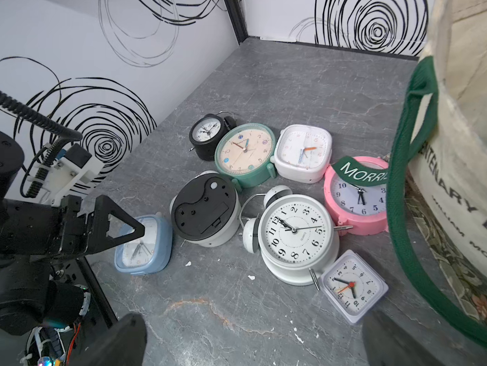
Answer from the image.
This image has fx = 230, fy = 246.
Q: Work out how far left or right the blue alarm clock located at <143, 255> is from the claw.
(a) 18.7 centimeters to the right
(b) 18.7 centimeters to the left
A: b
Q: Is the pink clock located at <354, 204> located at the right of the gripper, in this picture?
(a) Yes
(b) No
A: a
Q: Suppose you drive the end effector forward by 50 centimeters. Would you still come up short of the pink clock located at <354, 204>?
(a) Yes
(b) No
A: b
Q: What forward distance along the gripper's axis separates the fingertips from the blue alarm clock located at <143, 255>?
(a) 34.4 centimeters
(b) 49.4 centimeters
(c) 23.9 centimeters
(d) 16.7 centimeters
A: c
